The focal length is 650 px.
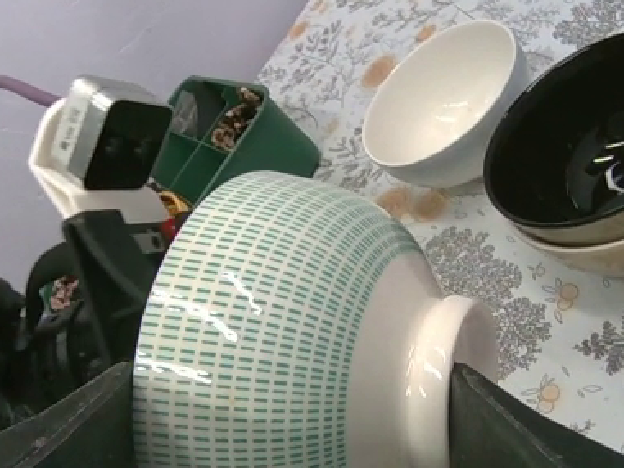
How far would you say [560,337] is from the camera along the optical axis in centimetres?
34.6

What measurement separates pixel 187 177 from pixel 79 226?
1.423 feet

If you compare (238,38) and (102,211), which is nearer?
(102,211)

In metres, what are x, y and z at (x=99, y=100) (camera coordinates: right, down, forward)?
(-0.082, -0.051, 0.251)

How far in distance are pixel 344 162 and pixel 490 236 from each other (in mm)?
197

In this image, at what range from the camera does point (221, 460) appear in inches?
4.75

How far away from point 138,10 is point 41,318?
23.12 inches

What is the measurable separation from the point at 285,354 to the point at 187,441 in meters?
0.026

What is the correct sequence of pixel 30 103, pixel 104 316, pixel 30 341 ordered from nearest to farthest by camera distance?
pixel 104 316 → pixel 30 341 → pixel 30 103

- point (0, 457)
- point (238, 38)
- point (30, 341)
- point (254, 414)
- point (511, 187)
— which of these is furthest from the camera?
point (238, 38)

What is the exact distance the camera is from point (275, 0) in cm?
86.2

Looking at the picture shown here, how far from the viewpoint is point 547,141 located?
352 millimetres

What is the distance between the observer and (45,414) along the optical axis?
10.5cm

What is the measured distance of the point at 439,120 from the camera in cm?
48.1

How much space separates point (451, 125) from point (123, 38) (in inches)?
18.43

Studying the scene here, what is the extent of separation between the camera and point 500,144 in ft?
1.135

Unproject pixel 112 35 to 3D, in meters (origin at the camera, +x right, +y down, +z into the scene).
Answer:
(-0.235, -0.232, 0.773)

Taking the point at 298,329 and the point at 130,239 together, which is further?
the point at 130,239

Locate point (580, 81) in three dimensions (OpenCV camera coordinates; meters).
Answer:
(0.139, -0.078, 0.342)

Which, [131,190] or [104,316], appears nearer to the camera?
[104,316]

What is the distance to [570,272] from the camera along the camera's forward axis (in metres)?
0.365

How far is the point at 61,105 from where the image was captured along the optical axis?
0.851 ft

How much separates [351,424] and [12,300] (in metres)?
0.210
